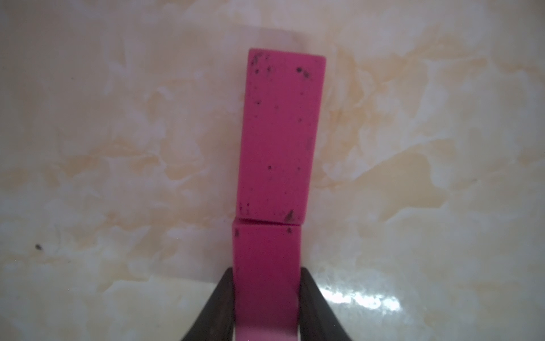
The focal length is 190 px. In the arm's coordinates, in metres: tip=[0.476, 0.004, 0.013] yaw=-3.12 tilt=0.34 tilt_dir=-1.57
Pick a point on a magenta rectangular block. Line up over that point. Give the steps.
Magenta rectangular block: at (265, 244)
Spot straight below the gripper: (267, 277)
Error right in the image ≈ 0.000 m
Error up in the image ≈ 0.025 m
Image right, in the arm's axes = (cos(yaw), sin(yaw)) = (cos(-3.12), sin(-3.12)) = (-1.000, -0.022)
Image up, in the arm's axes = (-sin(yaw), cos(yaw)) = (0.022, -1.000)
Move = error right × image right + error up × image up = 0.000 × (-1.000, -0.022) + 0.025 × (0.022, -1.000) = (0.001, -0.025) m
Goal = tip + move = (0.476, 0.004) + (0.001, -0.025) = (0.477, -0.021) m
Length of the move = √(0.001² + (-0.025)²) = 0.025 m
Lined up before the move (within 0.02 m)? 0.025 ≥ 0.02, so no
